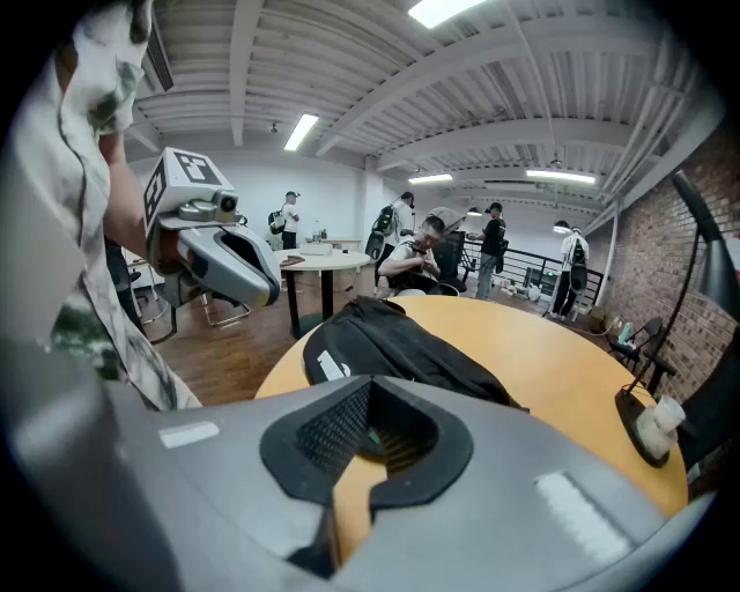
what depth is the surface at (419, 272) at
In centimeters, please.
I'd estimate 137.9 cm.
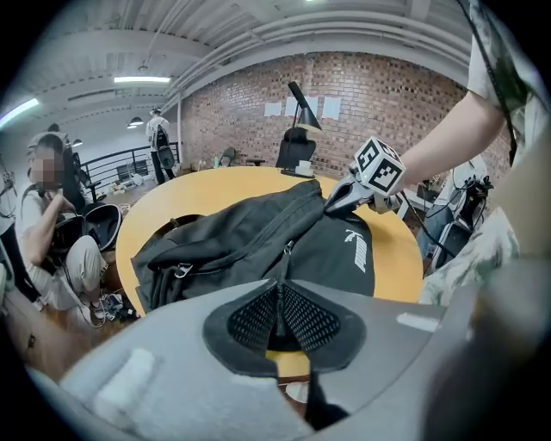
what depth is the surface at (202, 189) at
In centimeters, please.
I'd estimate 42.6 cm.
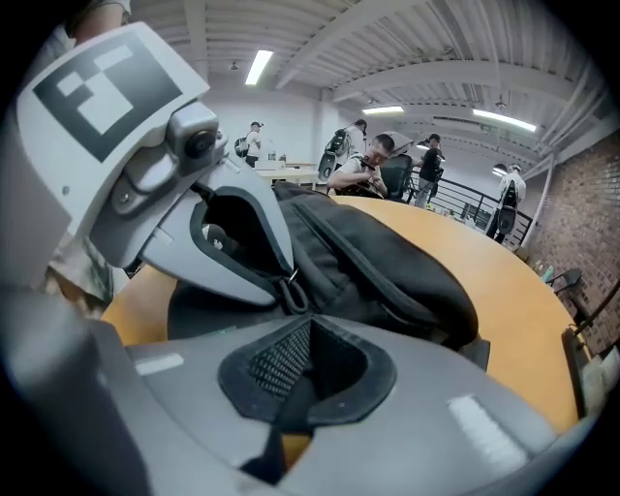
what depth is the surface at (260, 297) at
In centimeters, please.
I'd estimate 9.4 cm.
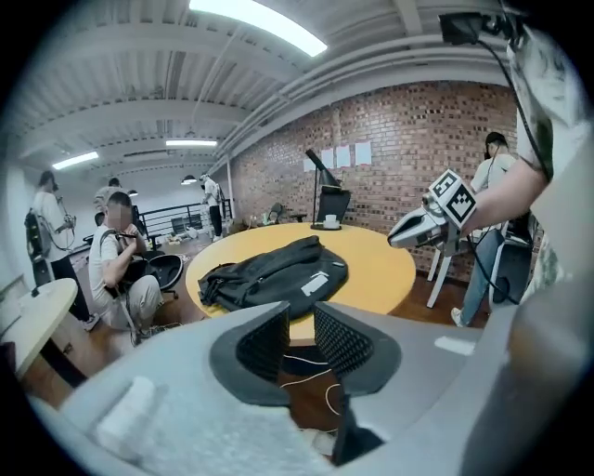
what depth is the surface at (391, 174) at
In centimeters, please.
I'd estimate 144.4 cm.
